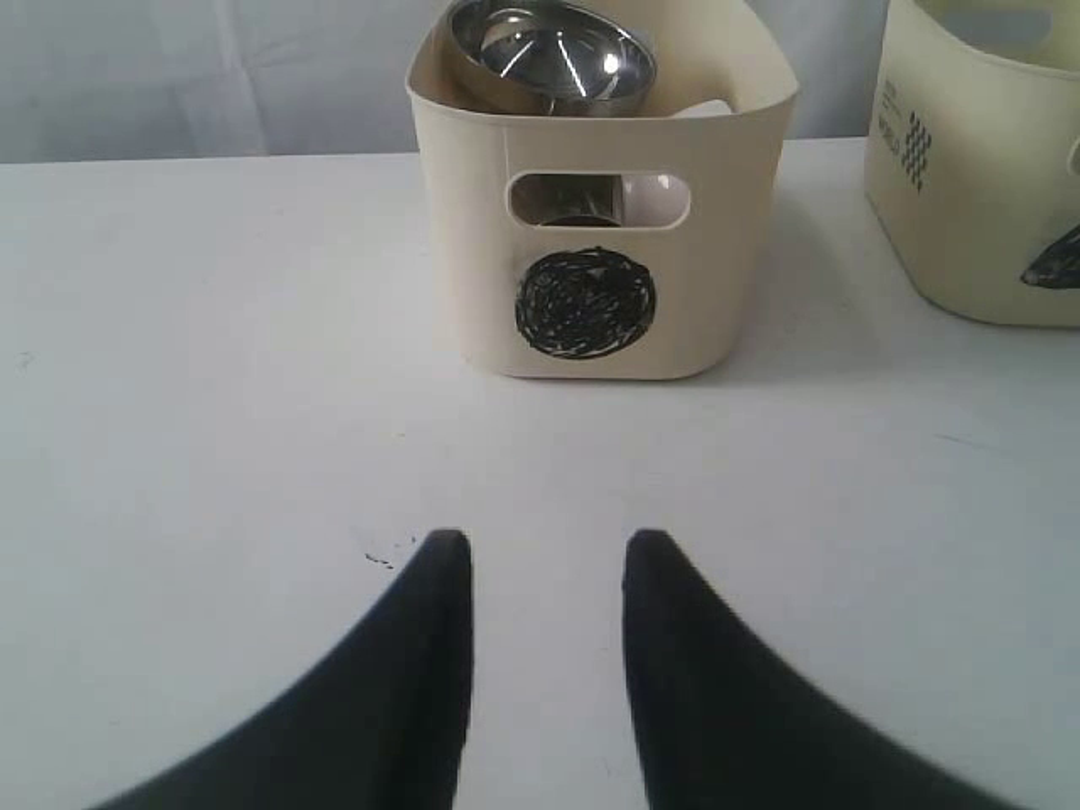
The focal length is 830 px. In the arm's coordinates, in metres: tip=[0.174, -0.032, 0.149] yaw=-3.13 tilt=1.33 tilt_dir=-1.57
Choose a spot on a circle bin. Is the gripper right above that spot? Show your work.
Circle bin: at (475, 253)
Going straight down, the gripper lands: below the image
Error right in the image ≈ -0.027 m
Error up in the image ≈ 0.253 m
Image right, in the arm's axes = (cos(yaw), sin(yaw)) = (cos(-3.13), sin(-3.13)) = (-1.000, -0.012)
Image up, in the arm's axes = (-sin(yaw), cos(yaw)) = (0.012, -1.000)
Move = error right × image right + error up × image up = -0.027 × (-1.000, -0.012) + 0.253 × (0.012, -1.000) = (0.030, -0.253) m
New position = tip + move = (0.174, -0.032) + (0.030, -0.253) = (0.204, -0.285) m
Distance to move = √(0.030² + (-0.253)²) = 0.255 m
Lined up (within 0.02 m)? 0.255 ≥ 0.02, so no
